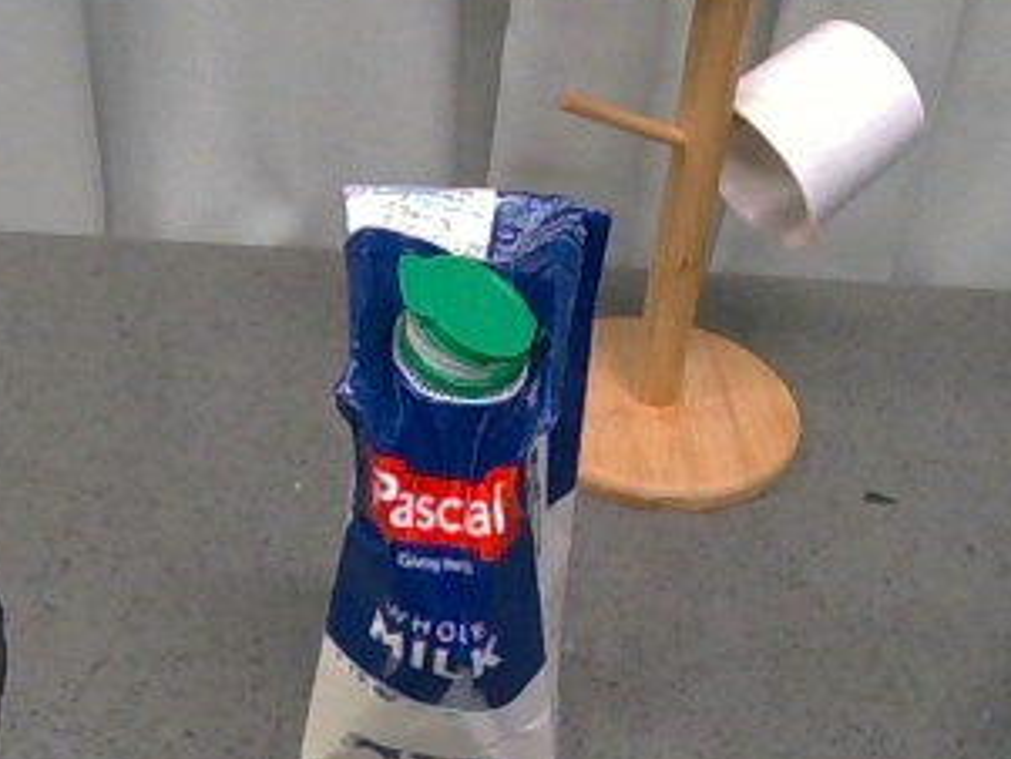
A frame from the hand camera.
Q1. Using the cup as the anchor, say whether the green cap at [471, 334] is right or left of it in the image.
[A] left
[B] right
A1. A

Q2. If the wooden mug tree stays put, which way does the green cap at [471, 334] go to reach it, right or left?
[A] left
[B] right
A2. B

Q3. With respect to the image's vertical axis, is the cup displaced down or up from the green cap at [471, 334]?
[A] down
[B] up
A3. B

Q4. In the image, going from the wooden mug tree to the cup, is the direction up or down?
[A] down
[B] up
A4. B

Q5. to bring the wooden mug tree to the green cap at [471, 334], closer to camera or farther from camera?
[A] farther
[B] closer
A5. B

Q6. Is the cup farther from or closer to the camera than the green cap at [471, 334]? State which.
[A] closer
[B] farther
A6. B

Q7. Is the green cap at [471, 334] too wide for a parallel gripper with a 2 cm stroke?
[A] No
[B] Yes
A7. B

